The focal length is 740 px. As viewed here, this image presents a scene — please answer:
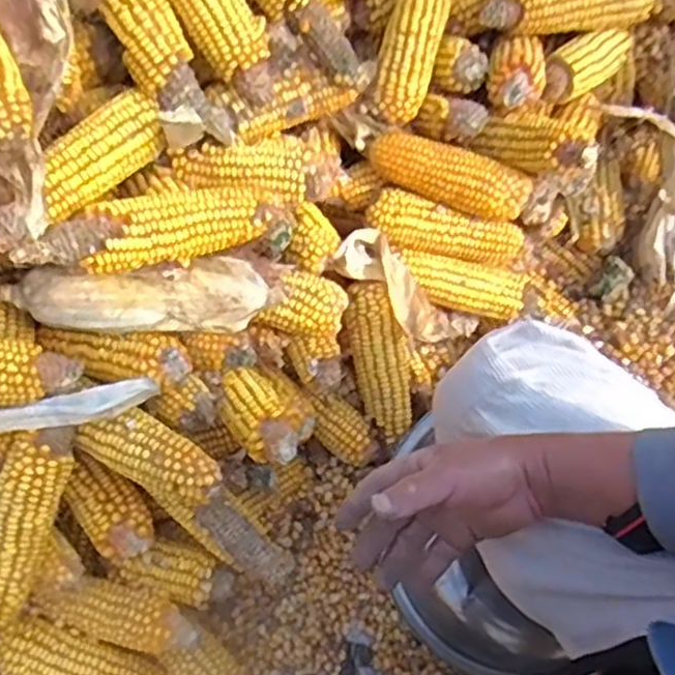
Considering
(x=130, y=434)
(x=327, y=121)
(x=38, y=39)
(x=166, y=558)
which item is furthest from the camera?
(x=327, y=121)

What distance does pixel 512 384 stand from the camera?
1.758 feet

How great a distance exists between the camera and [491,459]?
466mm

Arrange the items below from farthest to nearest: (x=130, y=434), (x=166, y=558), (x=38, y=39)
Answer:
(x=166, y=558) > (x=130, y=434) > (x=38, y=39)

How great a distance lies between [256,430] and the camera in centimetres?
62.1

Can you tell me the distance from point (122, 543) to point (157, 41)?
0.40m

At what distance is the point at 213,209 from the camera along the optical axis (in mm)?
564

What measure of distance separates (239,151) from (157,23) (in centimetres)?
11.3

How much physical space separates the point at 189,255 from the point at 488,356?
0.24m

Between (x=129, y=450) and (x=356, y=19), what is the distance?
46.8cm

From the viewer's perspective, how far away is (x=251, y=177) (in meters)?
0.62

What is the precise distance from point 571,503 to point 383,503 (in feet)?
0.39

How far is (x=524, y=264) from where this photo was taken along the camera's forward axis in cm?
78.4

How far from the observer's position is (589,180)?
0.79 m

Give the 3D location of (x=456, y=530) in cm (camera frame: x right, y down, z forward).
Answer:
(8.3, 13.5, 51.4)

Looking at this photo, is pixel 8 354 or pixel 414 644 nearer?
pixel 8 354

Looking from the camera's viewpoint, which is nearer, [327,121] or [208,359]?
[208,359]

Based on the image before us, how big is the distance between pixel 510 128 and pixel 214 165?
274mm

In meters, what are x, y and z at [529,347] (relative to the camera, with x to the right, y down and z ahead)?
(0.146, 0.008, 0.562)

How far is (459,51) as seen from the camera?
0.69 m

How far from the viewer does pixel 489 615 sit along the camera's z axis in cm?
62.7

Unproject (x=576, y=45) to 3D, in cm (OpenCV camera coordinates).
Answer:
(22.6, -27.7, 70.5)

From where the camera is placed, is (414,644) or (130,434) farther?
(414,644)
